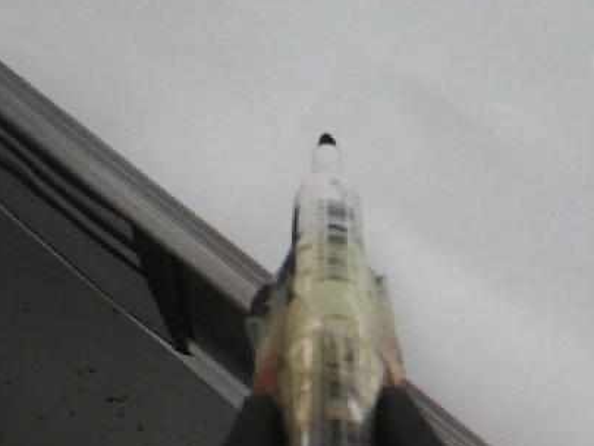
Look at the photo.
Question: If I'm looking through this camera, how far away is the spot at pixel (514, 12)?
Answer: Around 22.2 centimeters

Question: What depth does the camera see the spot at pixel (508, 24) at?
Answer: Around 22.3 centimeters

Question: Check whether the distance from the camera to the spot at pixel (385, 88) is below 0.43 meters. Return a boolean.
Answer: True

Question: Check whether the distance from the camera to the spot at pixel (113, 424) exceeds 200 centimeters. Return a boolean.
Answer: False

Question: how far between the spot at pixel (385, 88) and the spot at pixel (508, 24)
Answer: Around 4.3 centimeters

